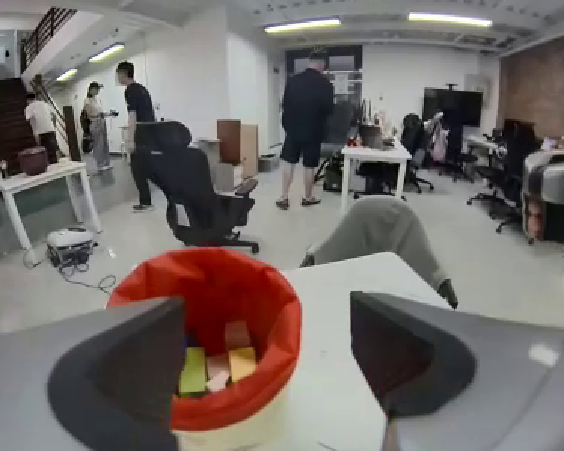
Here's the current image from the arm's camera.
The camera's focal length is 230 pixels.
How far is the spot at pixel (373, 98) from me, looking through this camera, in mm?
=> Around 4290 millimetres.
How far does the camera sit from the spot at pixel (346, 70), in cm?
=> 427.2 centimetres.
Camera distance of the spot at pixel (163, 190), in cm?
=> About 131.9 centimetres.
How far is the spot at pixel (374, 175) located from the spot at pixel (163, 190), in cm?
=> Estimated: 232.1 centimetres.
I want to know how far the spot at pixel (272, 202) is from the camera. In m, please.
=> Looks like 2.865 metres.
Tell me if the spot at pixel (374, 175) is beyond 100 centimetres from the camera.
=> yes
